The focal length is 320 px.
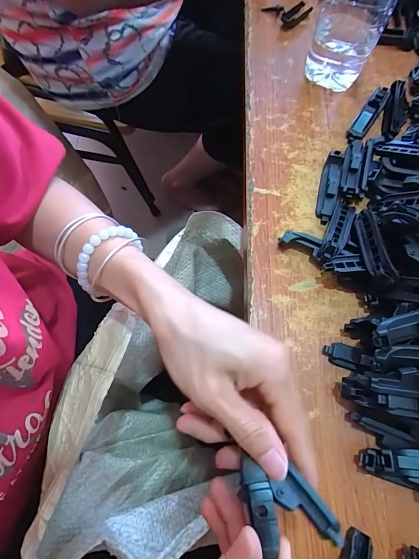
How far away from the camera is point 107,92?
1.772 feet

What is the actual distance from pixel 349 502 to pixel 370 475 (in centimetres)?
2.5

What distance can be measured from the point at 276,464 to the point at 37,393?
19.1 cm

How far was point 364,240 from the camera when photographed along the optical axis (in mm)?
274

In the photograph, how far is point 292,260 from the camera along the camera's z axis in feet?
0.966

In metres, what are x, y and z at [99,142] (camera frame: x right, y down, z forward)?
(-0.250, -0.313, 0.724)

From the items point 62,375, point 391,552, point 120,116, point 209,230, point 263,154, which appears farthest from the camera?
point 120,116

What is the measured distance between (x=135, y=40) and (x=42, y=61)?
0.153m

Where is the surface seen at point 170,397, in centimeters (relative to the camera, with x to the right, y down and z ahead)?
(-6.0, 18.1, 48.6)

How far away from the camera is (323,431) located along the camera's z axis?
24.5 centimetres

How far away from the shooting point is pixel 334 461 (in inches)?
9.39

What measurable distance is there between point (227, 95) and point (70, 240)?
1.524 ft

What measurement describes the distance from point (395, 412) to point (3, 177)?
314mm

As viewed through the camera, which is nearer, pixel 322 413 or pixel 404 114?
pixel 322 413

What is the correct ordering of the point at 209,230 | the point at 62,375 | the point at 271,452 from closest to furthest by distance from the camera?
the point at 271,452, the point at 62,375, the point at 209,230

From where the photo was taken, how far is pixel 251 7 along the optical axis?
1.343ft

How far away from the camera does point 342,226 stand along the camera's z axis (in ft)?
0.944

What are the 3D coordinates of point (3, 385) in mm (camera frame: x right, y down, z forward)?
(-146, 76, 226)

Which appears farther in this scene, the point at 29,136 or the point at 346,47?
the point at 346,47

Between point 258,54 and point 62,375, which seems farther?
point 258,54

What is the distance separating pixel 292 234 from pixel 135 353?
0.644 ft

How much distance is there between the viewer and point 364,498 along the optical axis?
0.760ft

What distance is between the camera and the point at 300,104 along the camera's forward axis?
0.355 metres
